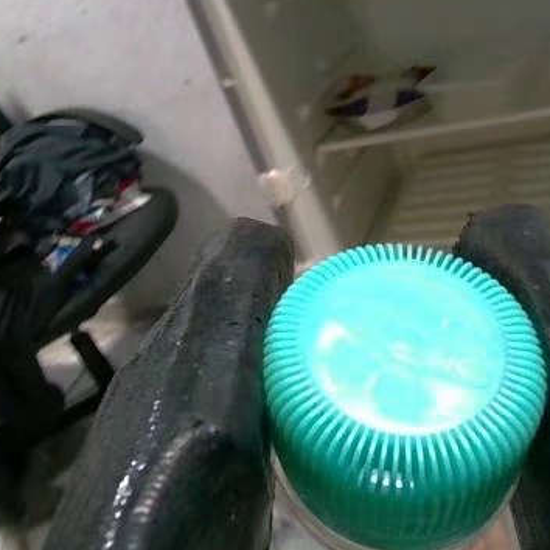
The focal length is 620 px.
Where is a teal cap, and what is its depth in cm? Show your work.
Position in the image: (403, 398)
Endpoints: (266, 400), (546, 400)
Span in the image = 546 - 266 = 280 px
True span ≈ 3.0 cm
Depth = focal length · true span / span in the image = 620 · 3.0 / 280 = 6.6 cm
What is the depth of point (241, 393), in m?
0.06
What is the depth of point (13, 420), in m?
0.96
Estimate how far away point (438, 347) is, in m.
0.07
